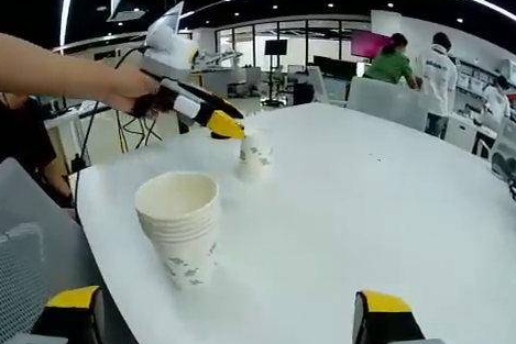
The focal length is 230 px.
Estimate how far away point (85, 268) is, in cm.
26.2
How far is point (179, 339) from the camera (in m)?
0.17
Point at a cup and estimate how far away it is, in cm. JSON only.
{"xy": [176, 203], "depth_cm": 22.4}
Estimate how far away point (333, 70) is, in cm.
386.6
